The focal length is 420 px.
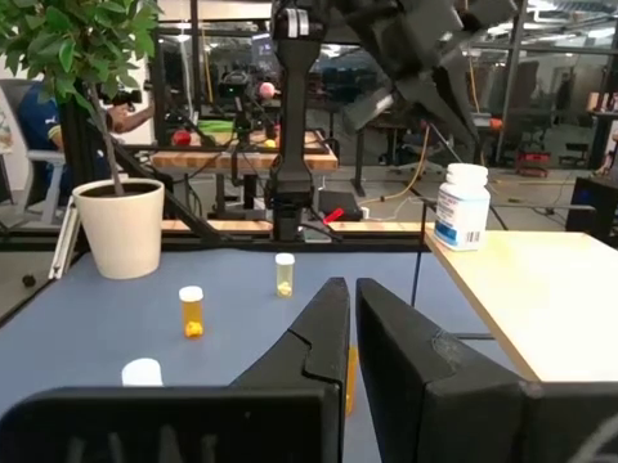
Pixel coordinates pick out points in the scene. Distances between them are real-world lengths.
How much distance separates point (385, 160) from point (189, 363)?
418.4cm

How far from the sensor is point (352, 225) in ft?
2.970

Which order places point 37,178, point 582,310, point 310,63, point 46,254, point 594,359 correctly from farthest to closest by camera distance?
point 37,178
point 46,254
point 310,63
point 582,310
point 594,359

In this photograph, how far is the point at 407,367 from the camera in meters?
0.065

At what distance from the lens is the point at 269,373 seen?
6.1 centimetres

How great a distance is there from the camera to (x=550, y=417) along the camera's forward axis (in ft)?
0.117

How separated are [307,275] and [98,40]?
1.457 feet

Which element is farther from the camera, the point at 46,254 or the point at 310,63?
the point at 46,254

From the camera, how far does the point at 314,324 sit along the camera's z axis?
0.077m

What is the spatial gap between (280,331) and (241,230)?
353mm

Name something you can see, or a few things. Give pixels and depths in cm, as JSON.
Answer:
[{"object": "white bottle", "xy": [465, 205], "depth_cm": 40.8}]

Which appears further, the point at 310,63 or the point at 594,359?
the point at 310,63

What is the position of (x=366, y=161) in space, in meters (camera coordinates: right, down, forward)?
(0.613, -0.748, 4.461)

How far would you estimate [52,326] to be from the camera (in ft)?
1.765

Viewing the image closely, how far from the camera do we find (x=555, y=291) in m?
0.329

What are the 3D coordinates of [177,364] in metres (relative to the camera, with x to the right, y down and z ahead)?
(-0.146, 0.148, 0.471)

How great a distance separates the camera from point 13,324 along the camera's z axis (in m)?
0.536

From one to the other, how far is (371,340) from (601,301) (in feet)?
1.027
